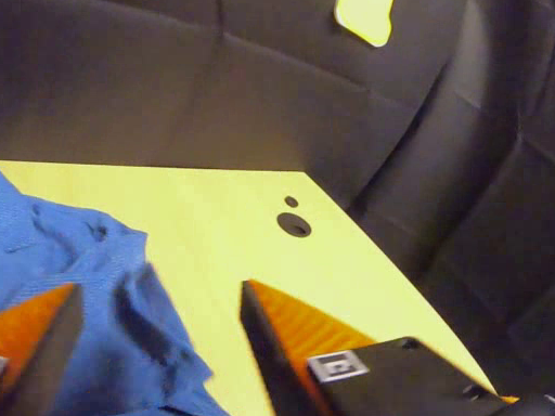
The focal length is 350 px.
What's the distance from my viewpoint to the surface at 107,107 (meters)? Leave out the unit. 0.367
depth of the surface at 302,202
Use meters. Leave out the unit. 0.564
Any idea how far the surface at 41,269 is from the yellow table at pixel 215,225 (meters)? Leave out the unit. 0.220
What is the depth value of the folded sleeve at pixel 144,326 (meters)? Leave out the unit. 0.248
